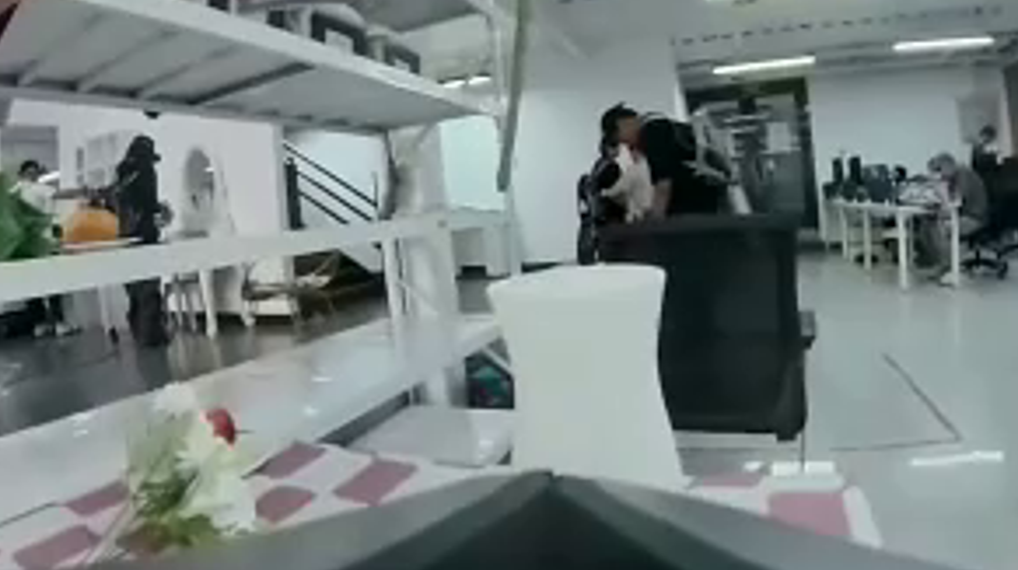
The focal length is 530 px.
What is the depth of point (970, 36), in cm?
437.9
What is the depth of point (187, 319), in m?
3.991
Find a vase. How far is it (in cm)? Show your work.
Pixel: (592, 372)
Edges: (517, 388), (660, 373)
Size in pixels = √((660 − 517)² + (388 − 373)²) = 144 px
Real size ≈ 6.0 cm
Distance = focal length × real size / size in pixels = 530 × 6.0 / 144 = 22.1 cm
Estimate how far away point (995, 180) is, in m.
4.315
